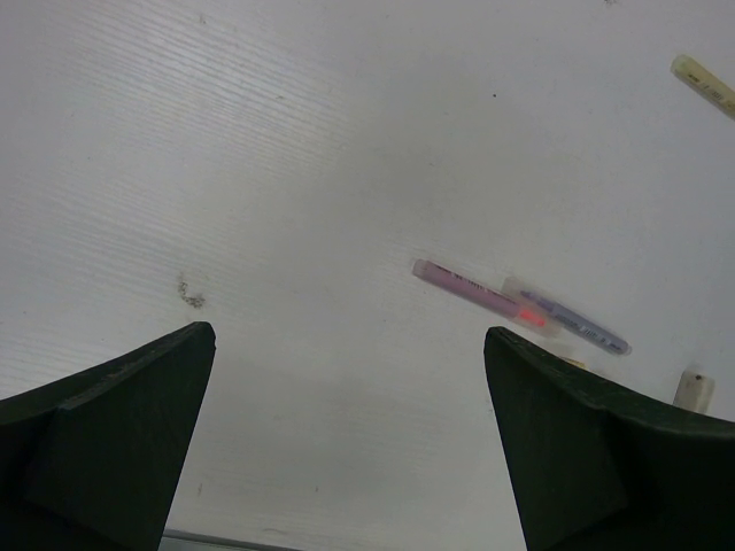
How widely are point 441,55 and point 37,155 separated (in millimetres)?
242

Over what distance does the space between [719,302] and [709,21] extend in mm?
220

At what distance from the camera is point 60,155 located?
23.6 centimetres

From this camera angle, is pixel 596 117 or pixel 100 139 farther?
pixel 596 117

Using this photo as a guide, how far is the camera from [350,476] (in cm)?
29.3

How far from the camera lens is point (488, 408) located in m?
0.315

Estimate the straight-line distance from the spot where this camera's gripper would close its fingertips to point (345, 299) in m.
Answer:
0.133

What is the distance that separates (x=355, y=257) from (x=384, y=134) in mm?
79

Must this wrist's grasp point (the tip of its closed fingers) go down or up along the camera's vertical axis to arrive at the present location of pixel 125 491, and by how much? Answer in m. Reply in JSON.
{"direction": "down", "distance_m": 0.028}

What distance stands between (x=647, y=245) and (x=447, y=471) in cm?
22.8

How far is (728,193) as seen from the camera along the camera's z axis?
1.176 ft

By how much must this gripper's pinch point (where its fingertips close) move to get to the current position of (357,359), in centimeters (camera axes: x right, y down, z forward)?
(0.2, 3.2, 13.8)

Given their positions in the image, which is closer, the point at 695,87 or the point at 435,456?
the point at 435,456

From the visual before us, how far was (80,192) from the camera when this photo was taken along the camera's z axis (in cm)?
23.9

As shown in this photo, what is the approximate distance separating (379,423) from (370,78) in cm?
21.9

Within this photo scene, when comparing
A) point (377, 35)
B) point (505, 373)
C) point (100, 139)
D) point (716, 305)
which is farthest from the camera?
point (716, 305)

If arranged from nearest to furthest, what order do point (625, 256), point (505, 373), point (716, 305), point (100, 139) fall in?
point (505, 373) → point (100, 139) → point (625, 256) → point (716, 305)

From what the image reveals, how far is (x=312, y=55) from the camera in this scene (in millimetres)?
266

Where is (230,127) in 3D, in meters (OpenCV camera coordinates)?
(-0.076, -0.089, 0.257)

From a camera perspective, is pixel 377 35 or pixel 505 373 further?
pixel 377 35

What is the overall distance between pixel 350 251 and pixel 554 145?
16.5cm

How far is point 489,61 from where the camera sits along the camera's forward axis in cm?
29.6

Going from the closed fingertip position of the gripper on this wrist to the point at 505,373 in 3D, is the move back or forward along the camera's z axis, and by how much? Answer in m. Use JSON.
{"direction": "back", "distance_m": 0.021}

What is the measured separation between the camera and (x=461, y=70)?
291 mm

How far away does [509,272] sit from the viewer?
31.1 cm

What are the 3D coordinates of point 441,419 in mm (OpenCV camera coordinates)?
(54, 93, 306)

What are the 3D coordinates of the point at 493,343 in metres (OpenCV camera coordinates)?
(0.041, 0.019, 0.141)
